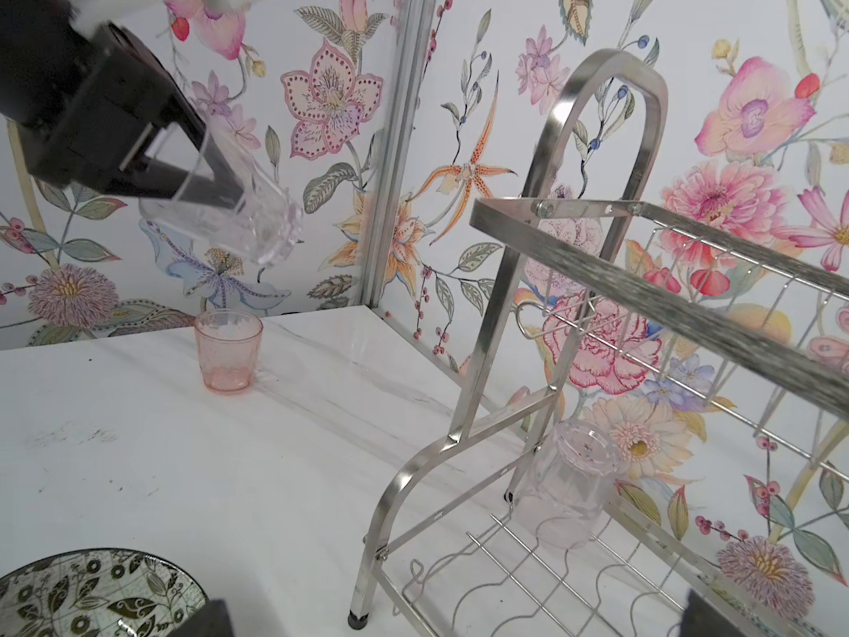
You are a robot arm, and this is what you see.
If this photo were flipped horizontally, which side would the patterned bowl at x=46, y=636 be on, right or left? right
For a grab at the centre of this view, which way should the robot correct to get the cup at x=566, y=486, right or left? right
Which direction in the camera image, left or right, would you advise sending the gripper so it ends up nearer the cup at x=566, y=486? right
